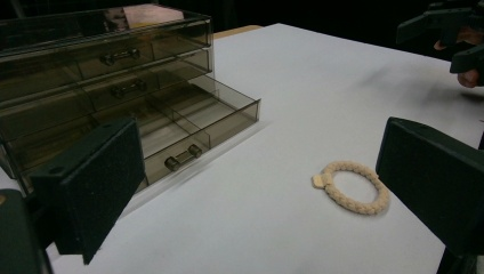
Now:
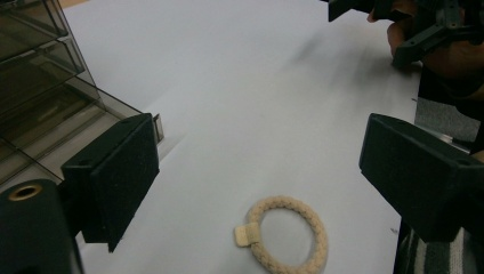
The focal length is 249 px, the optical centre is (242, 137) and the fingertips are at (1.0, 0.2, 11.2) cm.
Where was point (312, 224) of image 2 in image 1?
[375, 183]
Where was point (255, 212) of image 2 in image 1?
[329, 167]
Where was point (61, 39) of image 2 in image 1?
[204, 48]
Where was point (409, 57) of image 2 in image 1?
[465, 64]
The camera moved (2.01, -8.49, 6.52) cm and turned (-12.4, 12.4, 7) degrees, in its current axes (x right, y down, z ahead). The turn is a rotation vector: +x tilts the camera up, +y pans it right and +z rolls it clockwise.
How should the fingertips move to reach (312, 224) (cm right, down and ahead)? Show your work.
Match in image 1: (375, 183)
Lens distortion: small
Without the rotation = (375, 183) rotated by (12.4, -12.4, -7) degrees = (312, 115)
Shift in y = 115 - 224 = -109 px
Pixels from centre = 115 - 137 = -22 px
Depth = (focal length * move down - pixels from centre * move ahead) / shift = (249 * (-8.49) - (-22) * 6.52) / (-109) = (-2114.01 - (-143.44)) / (-109) = -1970.57 / (-109) = 18.1 cm
Right of the camera = (x - centre x) * depth / focal length = (312 - 242) * 18.1 / 249 = 5.1 cm
Down from the camera = (y - centre y) * depth / focal length = (224 - 137) * 18.1 / 249 = 6.3 cm
From the fingertips = (right, down, depth) - fingertips = (5.1, 6.3, 18.1) - (1.0, 0.2, 11.2) = (4.1, 6.1, 6.9) cm
Between the fingers? no
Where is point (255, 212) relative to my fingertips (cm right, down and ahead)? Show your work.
Match in image 1: (329, 167)
Lens distortion: small
Without the rotation = (329, 167) rotated by (12.4, -12.4, -7) degrees = (272, 106)
Shift in y = 106 - 212 = -106 px
Pixels from centre = 106 - 137 = -31 px
Depth = (focal length * move down - pixels from centre * move ahead) / shift = (249 * (-8.49) - (-31) * 6.52) / (-106) = (-2114.01 - (-202.12)) / (-106) = -1911.89 / (-106) = 18.0 cm
Right of the camera = (x - centre x) * depth / focal length = (255 - 242) * 18.0 / 249 = 0.9 cm
Down from the camera = (y - centre y) * depth / focal length = (212 - 137) * 18.0 / 249 = 5.4 cm
From the fingertips = (right, down, depth) - fingertips = (0.9, 5.4, 18.0) - (1.0, 0.2, 11.2) = (-0.1, 5.2, 6.8) cm
Between the fingers? no
